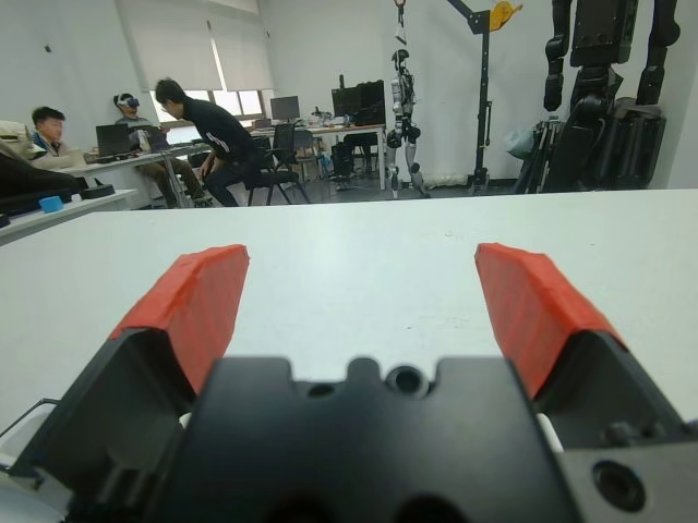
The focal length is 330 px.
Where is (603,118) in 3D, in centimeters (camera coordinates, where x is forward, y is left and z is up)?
(132.5, -100.5, 67.7)

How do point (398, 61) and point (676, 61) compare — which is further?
point (398, 61)

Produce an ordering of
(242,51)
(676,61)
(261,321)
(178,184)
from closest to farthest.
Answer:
(261,321) → (676,61) → (178,184) → (242,51)

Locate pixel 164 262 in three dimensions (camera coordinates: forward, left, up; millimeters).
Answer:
(452, 272, 28)

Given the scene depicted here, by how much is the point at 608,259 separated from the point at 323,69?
4.171 metres

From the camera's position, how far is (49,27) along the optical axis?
253.0 centimetres

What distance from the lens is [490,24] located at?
2125mm

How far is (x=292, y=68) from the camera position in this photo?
386.6 cm

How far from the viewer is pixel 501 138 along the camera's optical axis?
8.968ft

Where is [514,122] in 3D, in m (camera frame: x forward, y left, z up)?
(2.665, -1.268, 1.312)

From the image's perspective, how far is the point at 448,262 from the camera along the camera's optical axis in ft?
1.212

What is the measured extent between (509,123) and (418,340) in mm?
3022

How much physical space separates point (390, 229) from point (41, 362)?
1.344 ft

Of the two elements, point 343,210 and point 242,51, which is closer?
point 343,210

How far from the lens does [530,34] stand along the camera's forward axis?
7.681 feet

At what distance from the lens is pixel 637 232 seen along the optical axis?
39.4 centimetres

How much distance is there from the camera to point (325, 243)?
18.12 inches

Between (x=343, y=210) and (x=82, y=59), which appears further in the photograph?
(x=82, y=59)

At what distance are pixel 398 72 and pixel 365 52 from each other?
1275 mm

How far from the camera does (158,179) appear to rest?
305.9cm

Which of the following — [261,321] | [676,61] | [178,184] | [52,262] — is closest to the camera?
[261,321]

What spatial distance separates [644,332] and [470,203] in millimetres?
383

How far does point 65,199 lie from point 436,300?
4.773 ft
